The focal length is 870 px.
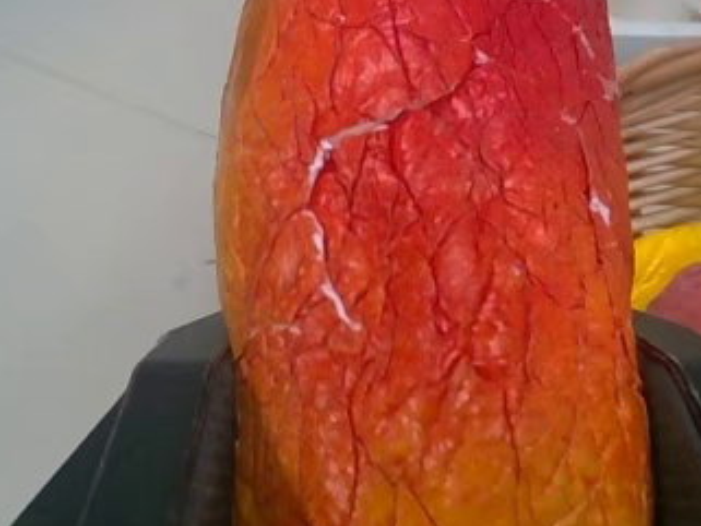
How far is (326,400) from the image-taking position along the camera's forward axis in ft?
0.222

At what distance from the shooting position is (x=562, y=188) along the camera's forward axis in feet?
0.247

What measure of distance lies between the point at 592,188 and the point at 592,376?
18 millimetres

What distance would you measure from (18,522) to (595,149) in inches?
2.27

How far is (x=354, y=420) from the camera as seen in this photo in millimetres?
67

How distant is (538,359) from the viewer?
0.068 metres

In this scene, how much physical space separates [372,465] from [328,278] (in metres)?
0.016

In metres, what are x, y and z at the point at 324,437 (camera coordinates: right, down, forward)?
(-0.002, 0.013, 0.067)

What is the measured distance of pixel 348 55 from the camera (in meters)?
0.080

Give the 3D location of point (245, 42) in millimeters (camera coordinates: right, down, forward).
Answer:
(-11, -23, 89)

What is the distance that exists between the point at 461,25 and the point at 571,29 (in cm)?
1.2

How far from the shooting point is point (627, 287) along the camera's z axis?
0.076m

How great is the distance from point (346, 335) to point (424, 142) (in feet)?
0.061

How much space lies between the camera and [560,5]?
0.086 metres

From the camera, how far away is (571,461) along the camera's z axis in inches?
2.59

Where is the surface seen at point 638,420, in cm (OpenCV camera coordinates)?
(2.4, 1.3, 7.1)

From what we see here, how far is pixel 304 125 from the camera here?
0.078 metres

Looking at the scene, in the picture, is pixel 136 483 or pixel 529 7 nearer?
pixel 136 483

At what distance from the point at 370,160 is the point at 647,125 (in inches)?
7.17
